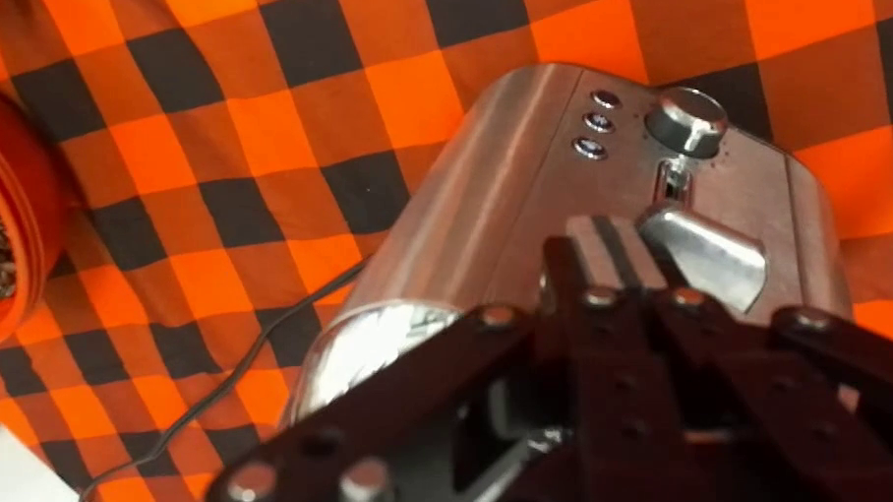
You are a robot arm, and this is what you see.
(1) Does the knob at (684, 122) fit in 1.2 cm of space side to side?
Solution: no
